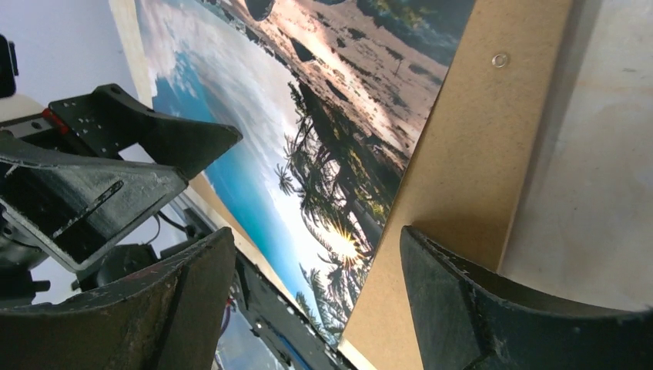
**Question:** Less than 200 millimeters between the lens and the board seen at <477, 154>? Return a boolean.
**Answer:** true

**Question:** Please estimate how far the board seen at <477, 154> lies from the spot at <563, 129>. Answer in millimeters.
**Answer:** The vector from the board seen at <477, 154> to the spot at <563, 129> has a length of 26 millimeters.

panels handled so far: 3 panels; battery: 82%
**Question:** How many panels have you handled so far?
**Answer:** I've handled 3 panels so far.

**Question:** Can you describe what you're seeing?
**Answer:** I see dark gripper fingers in front of a printed picture of palm trees, a beach and blue sky, next to a plain tan board with a small metal ring on it, with another black gripper-like device on the left.

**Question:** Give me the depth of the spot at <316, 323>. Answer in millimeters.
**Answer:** The distance from the camera to the spot at <316, 323> is 273 millimeters.

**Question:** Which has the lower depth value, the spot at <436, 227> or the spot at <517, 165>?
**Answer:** Between the spot at <436, 227> and the spot at <517, 165>, the one closer to the camera is the spot at <517, 165>.

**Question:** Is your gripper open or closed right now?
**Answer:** It's open.

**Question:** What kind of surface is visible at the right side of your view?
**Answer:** It's a smooth, pale grey surface.

